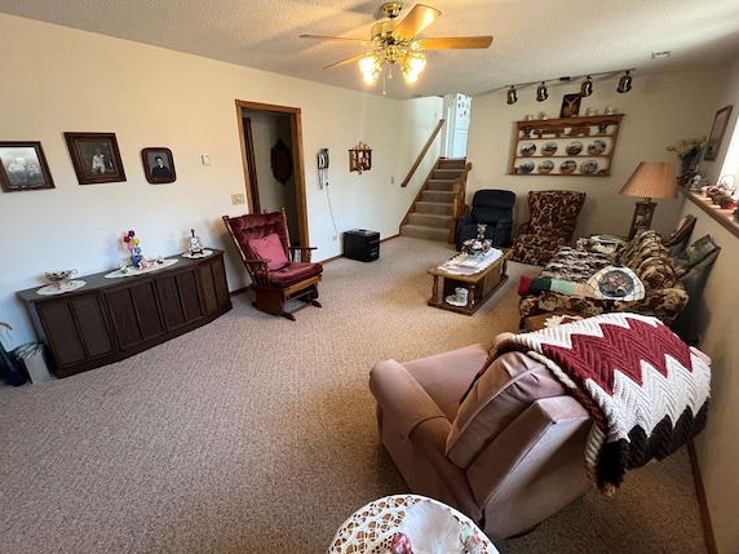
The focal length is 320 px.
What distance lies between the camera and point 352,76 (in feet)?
13.2

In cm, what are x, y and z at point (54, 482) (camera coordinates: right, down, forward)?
(-160, 104, 155)

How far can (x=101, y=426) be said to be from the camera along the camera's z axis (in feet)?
6.18

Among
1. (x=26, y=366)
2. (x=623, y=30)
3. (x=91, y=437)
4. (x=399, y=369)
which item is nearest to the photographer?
(x=399, y=369)

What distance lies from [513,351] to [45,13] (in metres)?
3.41

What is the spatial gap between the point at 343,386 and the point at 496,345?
1456 millimetres

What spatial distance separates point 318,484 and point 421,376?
73cm

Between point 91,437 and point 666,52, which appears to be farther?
point 666,52

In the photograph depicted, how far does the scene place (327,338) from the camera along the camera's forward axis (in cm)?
288

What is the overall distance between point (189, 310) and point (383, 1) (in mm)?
2859

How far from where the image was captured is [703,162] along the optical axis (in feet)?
13.2

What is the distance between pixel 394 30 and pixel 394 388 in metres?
2.07

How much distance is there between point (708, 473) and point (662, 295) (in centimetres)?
97

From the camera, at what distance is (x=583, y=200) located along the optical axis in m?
4.87

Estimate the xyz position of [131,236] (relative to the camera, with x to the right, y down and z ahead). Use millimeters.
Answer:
(-2129, -355, 2767)

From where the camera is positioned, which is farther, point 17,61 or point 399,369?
point 17,61

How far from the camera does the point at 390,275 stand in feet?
14.5

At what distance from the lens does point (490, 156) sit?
5599 millimetres

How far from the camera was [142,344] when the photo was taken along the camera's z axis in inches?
104

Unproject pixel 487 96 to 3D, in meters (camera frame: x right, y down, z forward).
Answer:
(1.89, -2.92, 5.34)

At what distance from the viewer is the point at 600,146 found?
4811mm

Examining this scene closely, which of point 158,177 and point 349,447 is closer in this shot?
point 349,447

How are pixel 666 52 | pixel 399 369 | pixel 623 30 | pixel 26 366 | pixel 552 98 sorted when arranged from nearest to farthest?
1. pixel 399 369
2. pixel 26 366
3. pixel 623 30
4. pixel 666 52
5. pixel 552 98
